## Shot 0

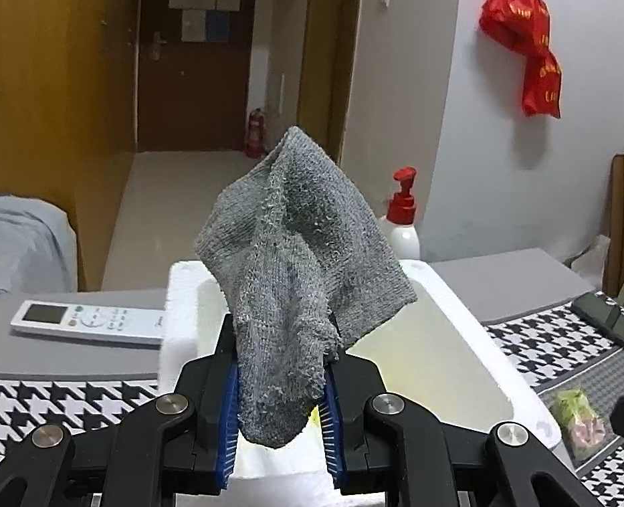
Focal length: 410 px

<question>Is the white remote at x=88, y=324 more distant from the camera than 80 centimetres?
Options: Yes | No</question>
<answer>No</answer>
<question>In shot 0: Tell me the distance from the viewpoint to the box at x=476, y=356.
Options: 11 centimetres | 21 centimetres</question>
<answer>21 centimetres</answer>
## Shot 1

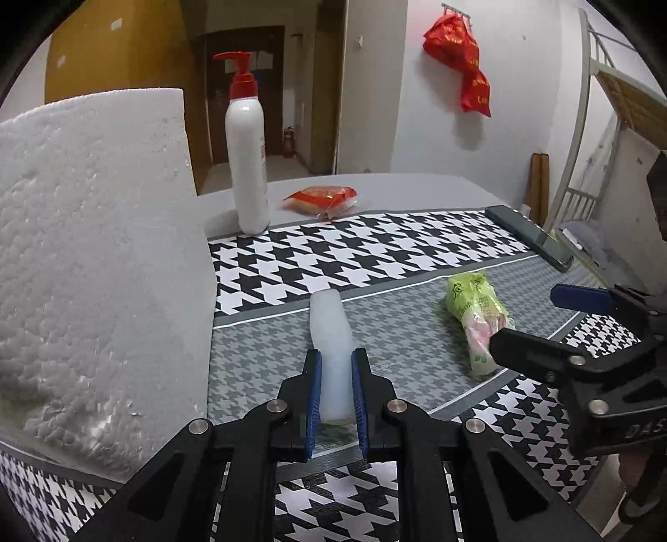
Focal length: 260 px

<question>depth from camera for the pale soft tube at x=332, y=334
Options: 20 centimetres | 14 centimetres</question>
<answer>14 centimetres</answer>
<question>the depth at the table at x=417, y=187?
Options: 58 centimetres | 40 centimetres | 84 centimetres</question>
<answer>40 centimetres</answer>
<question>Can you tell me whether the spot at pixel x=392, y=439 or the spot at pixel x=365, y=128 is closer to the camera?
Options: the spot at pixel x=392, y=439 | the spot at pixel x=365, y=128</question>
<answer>the spot at pixel x=392, y=439</answer>
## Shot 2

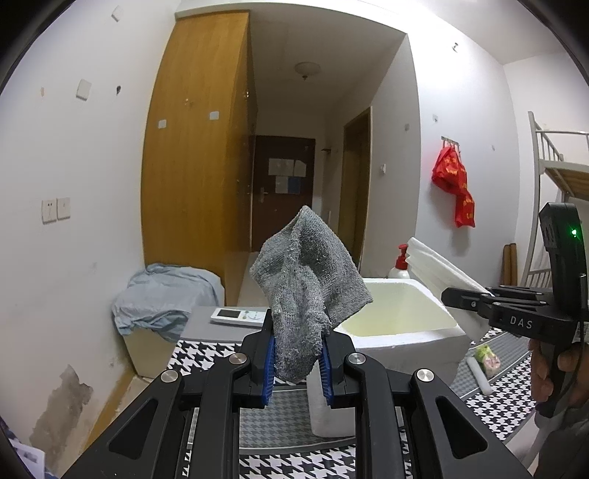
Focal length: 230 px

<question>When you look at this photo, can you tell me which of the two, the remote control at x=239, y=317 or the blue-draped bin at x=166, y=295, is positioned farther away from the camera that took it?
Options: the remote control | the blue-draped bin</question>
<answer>the blue-draped bin</answer>
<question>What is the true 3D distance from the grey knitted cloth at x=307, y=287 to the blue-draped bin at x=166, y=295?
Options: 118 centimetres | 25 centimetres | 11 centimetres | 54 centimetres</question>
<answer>118 centimetres</answer>
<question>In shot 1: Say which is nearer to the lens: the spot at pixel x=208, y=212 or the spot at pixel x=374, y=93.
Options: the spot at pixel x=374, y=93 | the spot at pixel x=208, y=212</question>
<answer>the spot at pixel x=208, y=212</answer>
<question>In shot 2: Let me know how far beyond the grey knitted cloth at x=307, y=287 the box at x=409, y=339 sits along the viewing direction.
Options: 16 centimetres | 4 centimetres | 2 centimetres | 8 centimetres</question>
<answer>8 centimetres</answer>
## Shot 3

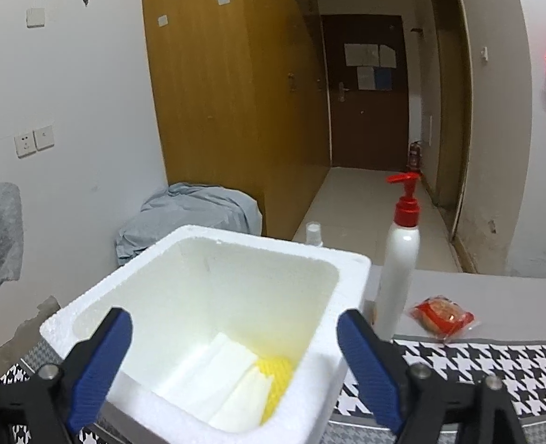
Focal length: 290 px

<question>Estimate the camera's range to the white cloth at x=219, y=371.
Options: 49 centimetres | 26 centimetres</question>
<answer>26 centimetres</answer>
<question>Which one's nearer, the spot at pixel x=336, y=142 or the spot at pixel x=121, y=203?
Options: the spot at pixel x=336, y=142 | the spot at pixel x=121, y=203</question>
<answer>the spot at pixel x=121, y=203</answer>
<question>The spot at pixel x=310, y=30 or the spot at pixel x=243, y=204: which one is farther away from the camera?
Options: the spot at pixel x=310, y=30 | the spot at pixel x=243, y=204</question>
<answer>the spot at pixel x=310, y=30</answer>
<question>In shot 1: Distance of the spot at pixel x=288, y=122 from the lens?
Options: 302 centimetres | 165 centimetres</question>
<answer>302 centimetres</answer>
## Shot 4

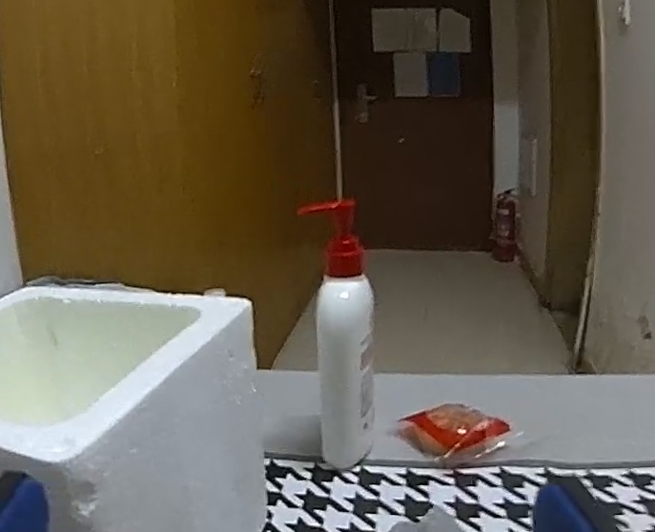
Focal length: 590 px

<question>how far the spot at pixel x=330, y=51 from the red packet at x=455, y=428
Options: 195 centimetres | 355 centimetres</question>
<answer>355 centimetres</answer>
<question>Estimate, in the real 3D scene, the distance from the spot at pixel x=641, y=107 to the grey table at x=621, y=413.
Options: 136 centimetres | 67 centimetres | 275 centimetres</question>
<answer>136 centimetres</answer>
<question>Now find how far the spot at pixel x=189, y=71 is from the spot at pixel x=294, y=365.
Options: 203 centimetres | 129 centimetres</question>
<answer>129 centimetres</answer>
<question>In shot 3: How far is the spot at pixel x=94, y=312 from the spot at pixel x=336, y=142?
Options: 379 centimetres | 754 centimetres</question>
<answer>379 centimetres</answer>
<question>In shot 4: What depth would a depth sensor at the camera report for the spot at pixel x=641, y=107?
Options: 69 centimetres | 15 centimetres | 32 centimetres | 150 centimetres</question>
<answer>150 centimetres</answer>
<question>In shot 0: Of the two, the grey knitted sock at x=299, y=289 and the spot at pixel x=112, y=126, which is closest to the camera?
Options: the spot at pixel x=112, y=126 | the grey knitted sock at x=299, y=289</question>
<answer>the grey knitted sock at x=299, y=289</answer>
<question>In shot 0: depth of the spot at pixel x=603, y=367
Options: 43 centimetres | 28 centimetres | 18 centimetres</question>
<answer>43 centimetres</answer>
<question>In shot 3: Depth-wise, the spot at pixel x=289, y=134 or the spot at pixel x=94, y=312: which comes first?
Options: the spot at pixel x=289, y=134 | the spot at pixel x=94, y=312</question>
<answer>the spot at pixel x=94, y=312</answer>
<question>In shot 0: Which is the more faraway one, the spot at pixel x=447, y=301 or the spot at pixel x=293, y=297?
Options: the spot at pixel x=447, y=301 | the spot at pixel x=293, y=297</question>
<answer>the spot at pixel x=447, y=301</answer>
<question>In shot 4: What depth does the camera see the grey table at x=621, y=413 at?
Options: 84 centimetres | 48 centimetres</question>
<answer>48 centimetres</answer>
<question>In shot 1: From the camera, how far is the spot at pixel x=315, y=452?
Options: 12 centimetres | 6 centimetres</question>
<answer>12 centimetres</answer>
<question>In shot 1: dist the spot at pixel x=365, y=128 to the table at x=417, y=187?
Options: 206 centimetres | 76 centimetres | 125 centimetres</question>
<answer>125 centimetres</answer>
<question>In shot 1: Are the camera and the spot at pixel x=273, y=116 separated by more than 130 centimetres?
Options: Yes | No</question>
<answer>Yes</answer>
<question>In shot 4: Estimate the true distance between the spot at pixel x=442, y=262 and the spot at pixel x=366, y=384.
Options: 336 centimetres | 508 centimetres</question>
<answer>336 centimetres</answer>
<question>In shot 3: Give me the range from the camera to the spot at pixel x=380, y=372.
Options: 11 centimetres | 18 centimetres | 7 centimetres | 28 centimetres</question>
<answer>7 centimetres</answer>
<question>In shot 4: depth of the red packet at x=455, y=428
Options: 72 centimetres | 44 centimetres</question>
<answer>44 centimetres</answer>
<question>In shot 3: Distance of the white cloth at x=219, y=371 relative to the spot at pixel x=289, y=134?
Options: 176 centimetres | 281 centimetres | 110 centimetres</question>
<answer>176 centimetres</answer>
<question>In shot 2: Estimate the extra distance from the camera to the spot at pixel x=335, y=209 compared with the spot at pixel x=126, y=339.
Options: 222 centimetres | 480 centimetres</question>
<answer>222 centimetres</answer>
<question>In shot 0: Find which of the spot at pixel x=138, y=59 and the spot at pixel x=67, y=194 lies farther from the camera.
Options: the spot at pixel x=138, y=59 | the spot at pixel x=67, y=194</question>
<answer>the spot at pixel x=138, y=59</answer>
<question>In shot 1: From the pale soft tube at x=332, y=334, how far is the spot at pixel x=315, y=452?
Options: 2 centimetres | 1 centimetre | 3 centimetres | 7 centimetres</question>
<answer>7 centimetres</answer>
